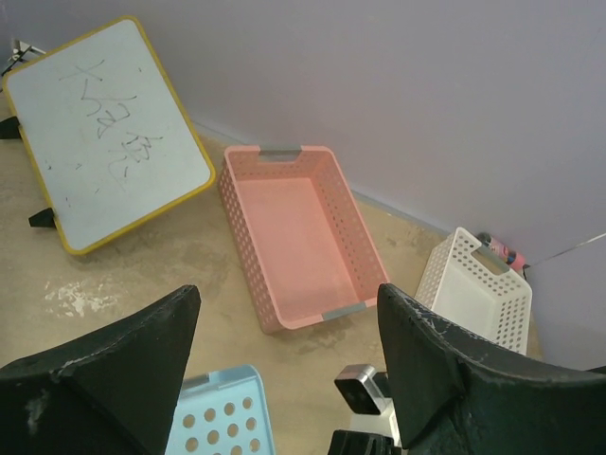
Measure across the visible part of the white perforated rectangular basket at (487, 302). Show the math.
Physical size ~ 22.2 cm
Edge pixels: (429, 261), (529, 311)
Apparent size = sqrt((529 - 429)**2 + (311 - 261)**2) = 112 px
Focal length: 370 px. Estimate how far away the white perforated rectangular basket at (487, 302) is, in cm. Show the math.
Distance from the camera = focal length * physical size / apparent size = 370 * 22.2 / 112 = 73.3 cm
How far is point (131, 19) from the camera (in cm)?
53.2
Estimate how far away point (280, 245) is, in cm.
63.1
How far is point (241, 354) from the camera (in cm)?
51.7
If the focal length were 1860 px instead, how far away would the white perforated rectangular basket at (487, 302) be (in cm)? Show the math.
Distance from the camera = focal length * physical size / apparent size = 1860 * 22.2 / 112 = 368.7 cm
